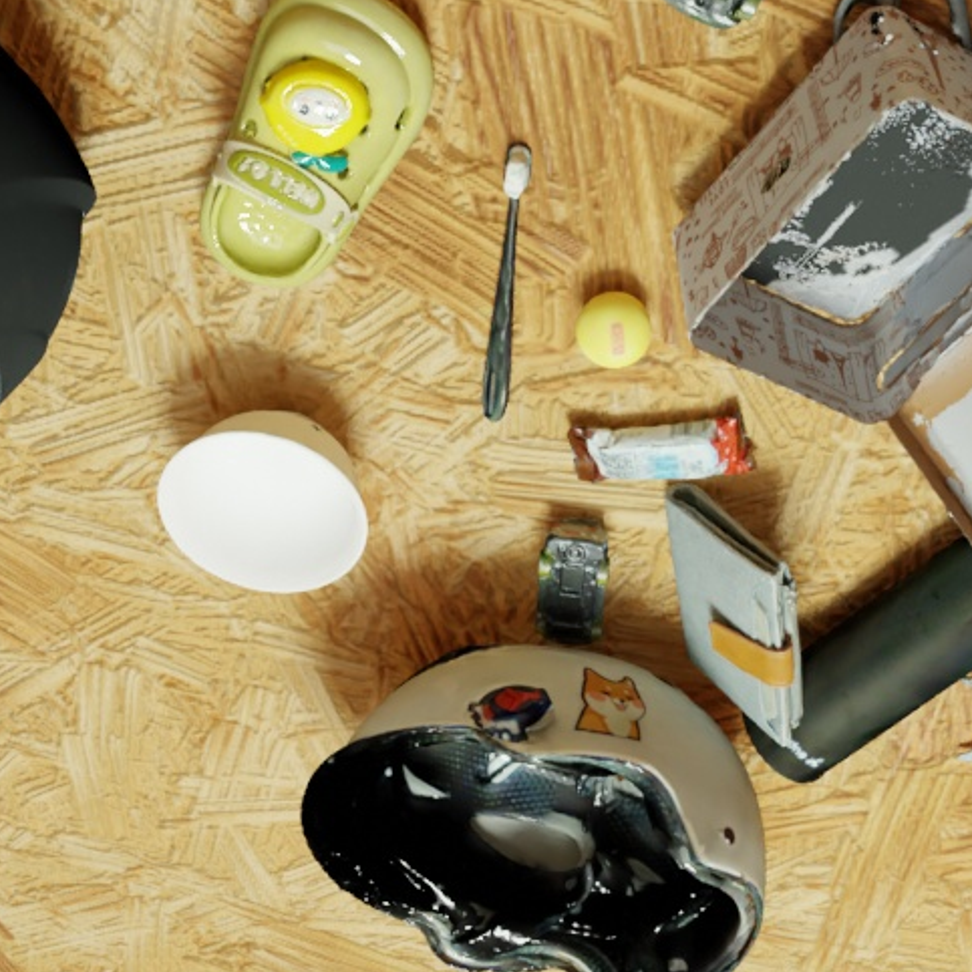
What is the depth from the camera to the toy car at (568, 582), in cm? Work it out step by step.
Edge pixels: (575, 518), (571, 645)
Real size across the view ≈ 7.6 cm
Apparent size = √((575 - 571)² + (645 - 518)²) = 127 px
Focal length ≈ 1850 px
Depth = focal length × real size / apparent size = 1850 × 7.6 / 127 = 110.7 cm
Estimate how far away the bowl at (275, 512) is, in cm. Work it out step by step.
Edge pixels: (156, 503), (364, 503)
Real size across the view ≈ 11.8 cm
Apparent size = 364 - 156 = 208 px
Depth = focal length × real size / apparent size = 1850 × 11.8 / 208 = 105.0 cm
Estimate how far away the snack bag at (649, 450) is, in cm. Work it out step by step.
Edge pixels: (574, 457), (750, 445)
Real size across the view ≈ 9.8 cm
Apparent size = √((750 - 574)² + (457 - 445)²) = 176 px
Depth = focal length × real size / apparent size = 1850 × 9.8 / 176 = 103.0 cm
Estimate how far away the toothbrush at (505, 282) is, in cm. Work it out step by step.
Edge pixels: (519, 142), (493, 422)
Real size across the view ≈ 15.0 cm
Apparent size = √((519 - 493)² + (422 - 142)²) = 281 px
Depth = focal length × real size / apparent size = 1850 × 15.0 / 281 = 98.8 cm
